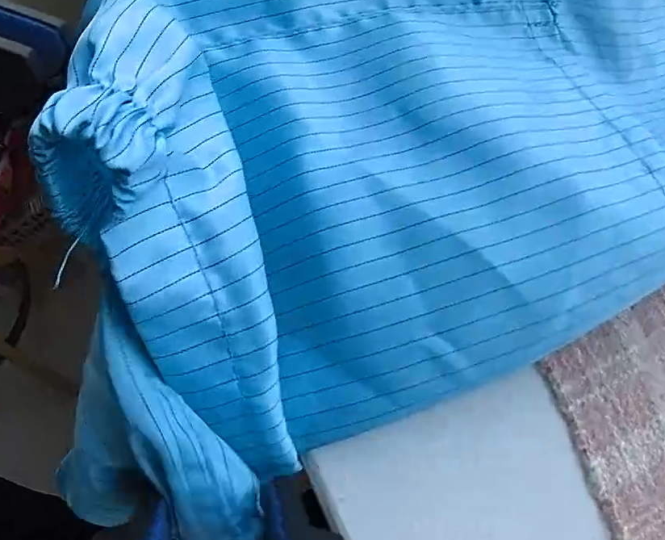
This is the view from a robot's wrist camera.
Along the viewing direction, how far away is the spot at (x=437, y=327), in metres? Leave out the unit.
0.118

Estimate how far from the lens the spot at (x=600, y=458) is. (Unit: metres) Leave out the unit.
0.131

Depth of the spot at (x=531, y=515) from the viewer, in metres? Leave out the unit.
0.124

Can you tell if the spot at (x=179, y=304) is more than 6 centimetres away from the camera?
Yes.

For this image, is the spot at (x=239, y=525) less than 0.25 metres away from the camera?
Yes.

